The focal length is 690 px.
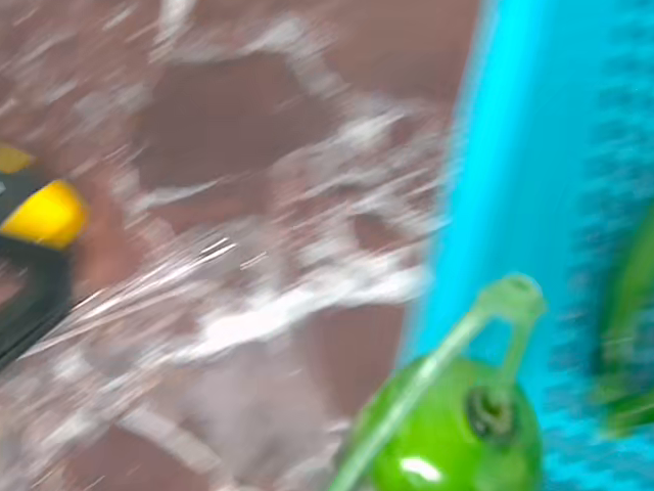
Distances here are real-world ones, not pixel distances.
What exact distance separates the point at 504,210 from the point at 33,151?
243 mm

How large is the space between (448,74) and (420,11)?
34 millimetres

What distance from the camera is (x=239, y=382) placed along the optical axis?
28.5 cm

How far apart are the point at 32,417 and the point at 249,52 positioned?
189 mm

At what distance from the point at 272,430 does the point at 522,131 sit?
0.15 metres

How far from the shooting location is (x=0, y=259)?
0.13 m

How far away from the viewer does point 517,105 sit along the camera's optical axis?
19.5cm

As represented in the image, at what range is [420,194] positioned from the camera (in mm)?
303

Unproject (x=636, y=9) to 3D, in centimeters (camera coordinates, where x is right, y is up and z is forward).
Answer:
(13.1, 9.5, 31.6)

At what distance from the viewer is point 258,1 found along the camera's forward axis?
34.6cm

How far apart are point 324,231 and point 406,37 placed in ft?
0.32

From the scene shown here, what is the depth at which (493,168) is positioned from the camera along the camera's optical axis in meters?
0.19

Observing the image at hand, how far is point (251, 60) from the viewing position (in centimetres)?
33.5

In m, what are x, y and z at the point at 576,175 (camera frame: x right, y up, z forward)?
(0.100, 0.026, 0.294)

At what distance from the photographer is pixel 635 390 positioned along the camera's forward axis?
26.0cm

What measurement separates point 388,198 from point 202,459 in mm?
129

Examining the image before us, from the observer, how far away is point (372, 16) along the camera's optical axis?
335 mm

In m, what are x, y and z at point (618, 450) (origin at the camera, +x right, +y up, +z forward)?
(0.104, -0.069, 0.260)
